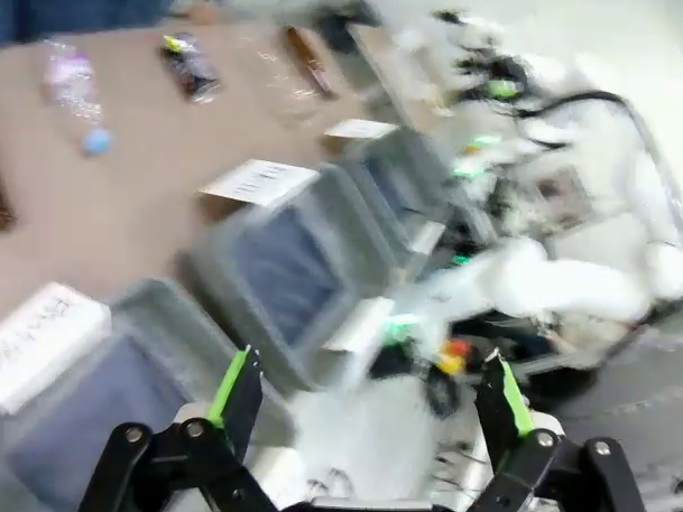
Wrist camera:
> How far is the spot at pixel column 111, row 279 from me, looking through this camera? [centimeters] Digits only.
40.0
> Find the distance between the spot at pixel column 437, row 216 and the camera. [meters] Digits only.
0.880
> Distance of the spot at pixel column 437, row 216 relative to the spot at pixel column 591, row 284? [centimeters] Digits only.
36.5
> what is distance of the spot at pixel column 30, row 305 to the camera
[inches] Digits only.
12.2
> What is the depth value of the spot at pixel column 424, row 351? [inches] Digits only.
37.2
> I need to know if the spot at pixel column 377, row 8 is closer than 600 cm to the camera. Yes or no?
Yes
